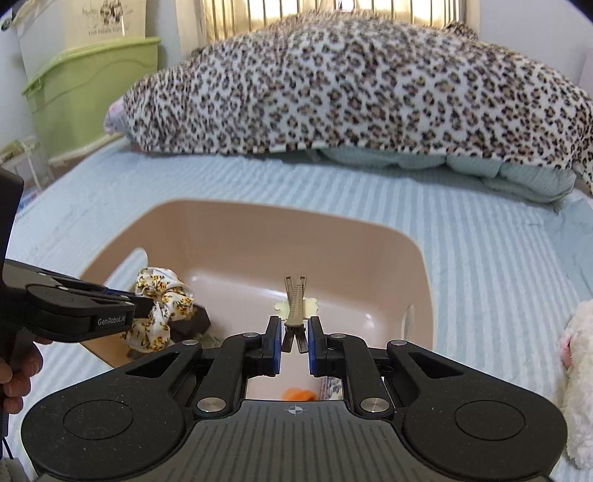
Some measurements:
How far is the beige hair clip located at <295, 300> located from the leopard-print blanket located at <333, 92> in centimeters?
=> approximately 51.1 cm
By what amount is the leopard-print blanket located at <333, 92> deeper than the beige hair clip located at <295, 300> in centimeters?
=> approximately 34.9 cm
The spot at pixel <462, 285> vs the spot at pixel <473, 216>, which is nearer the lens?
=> the spot at pixel <462, 285>
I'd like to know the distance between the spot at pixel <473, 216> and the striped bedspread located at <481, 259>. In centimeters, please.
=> approximately 12.7 cm
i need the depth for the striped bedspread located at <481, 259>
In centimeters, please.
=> approximately 36.1 cm
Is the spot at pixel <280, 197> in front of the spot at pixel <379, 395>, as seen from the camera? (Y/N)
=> N
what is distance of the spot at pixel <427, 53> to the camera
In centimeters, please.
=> approximately 40.7 cm
